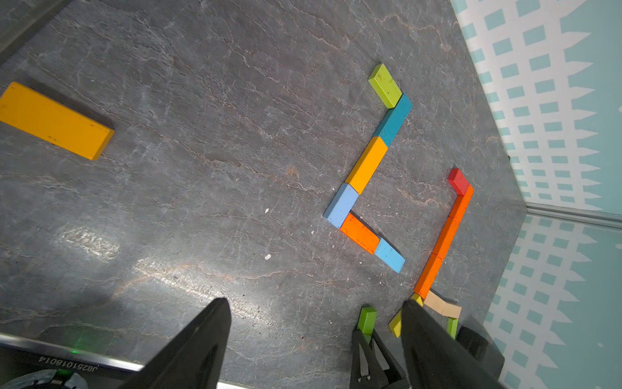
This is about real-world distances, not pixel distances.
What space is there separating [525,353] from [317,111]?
2.846 feet

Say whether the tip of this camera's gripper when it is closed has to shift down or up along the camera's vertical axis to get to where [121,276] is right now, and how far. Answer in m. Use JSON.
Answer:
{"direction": "down", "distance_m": 0.032}

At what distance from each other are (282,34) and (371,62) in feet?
0.491

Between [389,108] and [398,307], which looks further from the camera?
[398,307]

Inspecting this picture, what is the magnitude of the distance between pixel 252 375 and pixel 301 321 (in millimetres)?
90

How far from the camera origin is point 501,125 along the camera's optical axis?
24.09 inches

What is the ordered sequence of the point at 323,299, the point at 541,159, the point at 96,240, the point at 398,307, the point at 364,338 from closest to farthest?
the point at 96,240 < the point at 323,299 < the point at 364,338 < the point at 398,307 < the point at 541,159

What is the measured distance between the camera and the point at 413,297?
46.5 centimetres

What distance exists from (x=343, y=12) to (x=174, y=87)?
0.244 m

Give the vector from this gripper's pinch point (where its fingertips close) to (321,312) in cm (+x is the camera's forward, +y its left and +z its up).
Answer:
(25.4, -1.3, -13.6)

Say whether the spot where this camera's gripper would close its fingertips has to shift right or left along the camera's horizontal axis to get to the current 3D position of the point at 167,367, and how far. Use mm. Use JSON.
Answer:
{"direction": "left", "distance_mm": 41}

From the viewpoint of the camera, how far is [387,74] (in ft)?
1.118

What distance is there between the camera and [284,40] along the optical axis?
0.271 metres

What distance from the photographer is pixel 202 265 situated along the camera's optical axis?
9.95 inches

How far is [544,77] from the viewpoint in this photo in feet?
1.545

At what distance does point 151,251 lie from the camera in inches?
8.93

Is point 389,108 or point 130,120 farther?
point 389,108

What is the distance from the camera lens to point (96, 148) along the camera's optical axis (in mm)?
186

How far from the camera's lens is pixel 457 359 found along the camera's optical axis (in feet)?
0.206

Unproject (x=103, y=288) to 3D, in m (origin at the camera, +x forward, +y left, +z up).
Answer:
(0.211, 0.204, -0.091)

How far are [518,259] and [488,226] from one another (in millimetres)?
270

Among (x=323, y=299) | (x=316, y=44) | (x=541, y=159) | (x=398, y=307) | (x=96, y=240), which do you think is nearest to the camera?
(x=96, y=240)

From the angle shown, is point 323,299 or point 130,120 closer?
point 130,120

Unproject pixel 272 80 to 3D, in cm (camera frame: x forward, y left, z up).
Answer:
(26.9, 5.0, 12.6)

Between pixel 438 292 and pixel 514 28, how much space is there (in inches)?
21.69

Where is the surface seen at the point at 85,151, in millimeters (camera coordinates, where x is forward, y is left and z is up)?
(183, 193, 29)

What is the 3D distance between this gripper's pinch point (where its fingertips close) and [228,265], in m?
0.205
